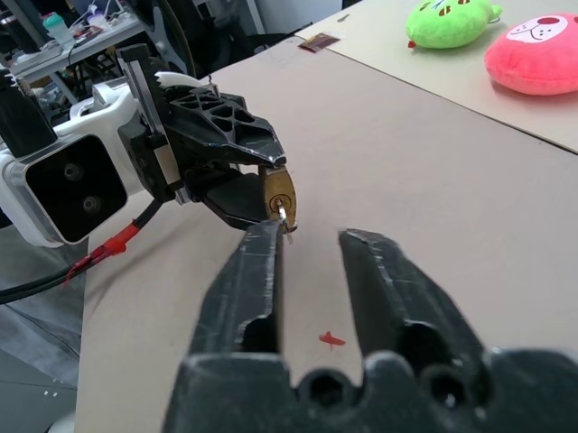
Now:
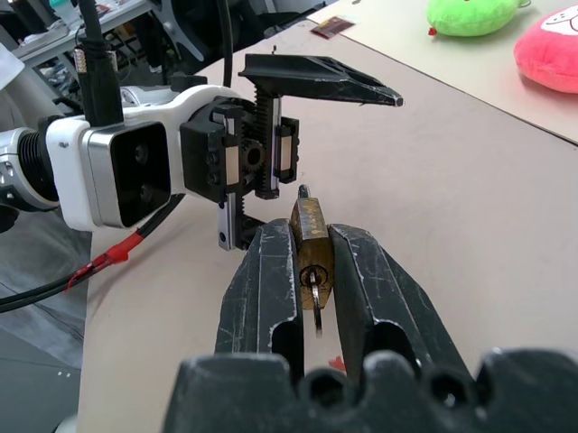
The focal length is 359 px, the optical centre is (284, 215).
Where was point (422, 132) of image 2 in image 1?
[402, 133]
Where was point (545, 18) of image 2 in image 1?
[510, 29]
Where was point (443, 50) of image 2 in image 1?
[422, 60]
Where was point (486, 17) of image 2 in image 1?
[459, 30]
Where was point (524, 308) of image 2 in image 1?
[497, 284]
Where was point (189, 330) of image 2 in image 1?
[181, 320]
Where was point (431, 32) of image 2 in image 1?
[410, 45]
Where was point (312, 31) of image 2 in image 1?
[299, 46]
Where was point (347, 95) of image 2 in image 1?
moved
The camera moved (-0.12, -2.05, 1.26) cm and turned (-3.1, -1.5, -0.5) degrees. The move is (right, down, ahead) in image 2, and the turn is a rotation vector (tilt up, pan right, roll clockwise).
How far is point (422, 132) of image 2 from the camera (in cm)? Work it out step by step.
Match in image 1: (402, 133)
Lens distortion: small
With the camera's turn undone = (402, 133) rotated by (3.1, 1.5, 0.5) degrees = (415, 113)
Shift in y = 113 - 132 = -19 px
Pixels from centre = 113 - 215 = -102 px
Depth = (focal length × move down - pixels from centre × move ahead) / shift = (359 × (-2.05) - (-102) × 1.26) / (-19) = (-735.95 - (-128.52)) / (-19) = -607.43 / (-19) = 32.0 cm
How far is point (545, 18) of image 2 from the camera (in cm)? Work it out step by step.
Match in image 1: (510, 29)
Lens distortion: small
With the camera's turn undone = (510, 29) rotated by (3.1, 1.5, 0.5) degrees = (532, 2)
Shift in y = 2 - 18 = -16 px
Pixels from centre = 2 - 215 = -213 px
Depth = (focal length × move down - pixels from centre × move ahead) / shift = (359 × (-2.05) - (-213) × 1.26) / (-16) = (-735.95 - (-268.38)) / (-16) = -467.57 / (-16) = 29.2 cm
